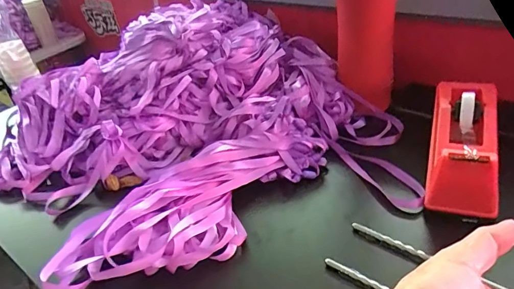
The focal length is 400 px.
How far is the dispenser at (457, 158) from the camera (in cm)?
39.8
